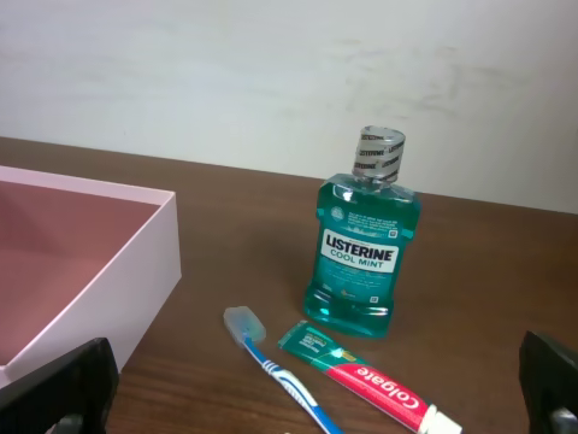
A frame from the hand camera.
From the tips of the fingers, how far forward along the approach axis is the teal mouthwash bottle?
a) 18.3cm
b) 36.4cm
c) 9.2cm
a

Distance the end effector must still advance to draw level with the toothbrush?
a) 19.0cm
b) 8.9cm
a

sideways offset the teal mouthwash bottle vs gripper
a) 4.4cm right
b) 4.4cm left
a

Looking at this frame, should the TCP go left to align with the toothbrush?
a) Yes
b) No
a

